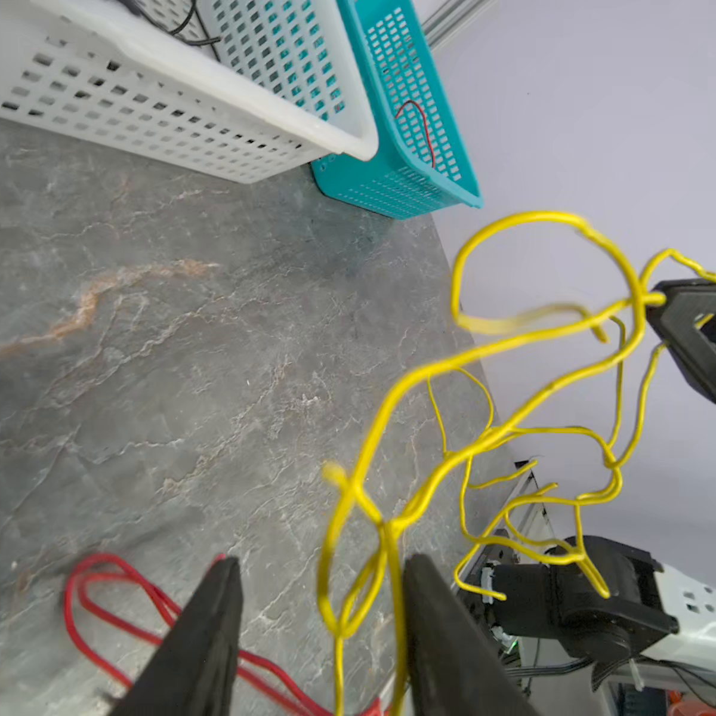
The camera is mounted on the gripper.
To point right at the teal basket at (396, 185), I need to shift 9.1 cm to the right and 4.5 cm up.
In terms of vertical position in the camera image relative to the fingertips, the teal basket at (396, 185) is further up.
